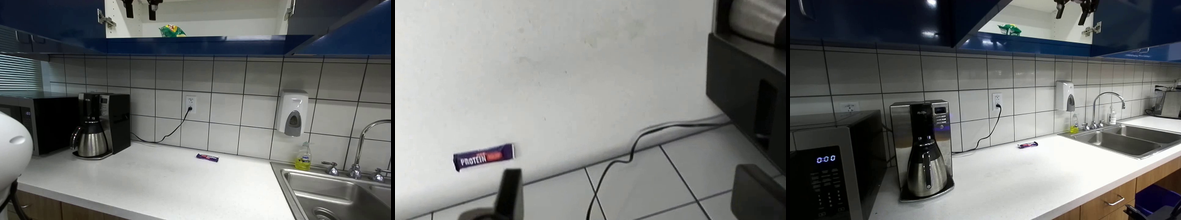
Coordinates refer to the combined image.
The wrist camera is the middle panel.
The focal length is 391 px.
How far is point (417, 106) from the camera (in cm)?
81.5
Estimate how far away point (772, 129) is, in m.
0.712
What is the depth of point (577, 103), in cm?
89.2
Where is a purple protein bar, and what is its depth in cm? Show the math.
Location: (483, 156)
Endpoints: (454, 163), (514, 150)
Apparent size = √((514 - 454)² + (163 - 150)²) = 61 px
True size ≈ 14.4 cm
Distance = focal length · true size / apparent size = 391 · 14.4 / 61 = 92.3 cm
